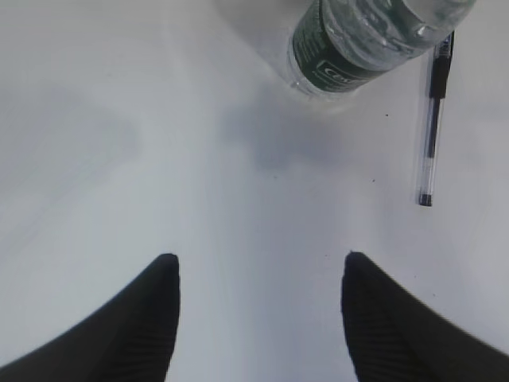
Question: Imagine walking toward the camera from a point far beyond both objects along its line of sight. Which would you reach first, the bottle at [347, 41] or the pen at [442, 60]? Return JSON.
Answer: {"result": "the pen"}

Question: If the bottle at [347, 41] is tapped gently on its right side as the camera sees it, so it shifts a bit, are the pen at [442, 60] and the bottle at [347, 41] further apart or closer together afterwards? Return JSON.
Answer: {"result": "further apart"}

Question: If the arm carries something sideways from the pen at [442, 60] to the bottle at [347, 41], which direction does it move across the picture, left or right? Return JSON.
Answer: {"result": "left"}

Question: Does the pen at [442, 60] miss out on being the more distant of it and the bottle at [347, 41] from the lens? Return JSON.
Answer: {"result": "no"}

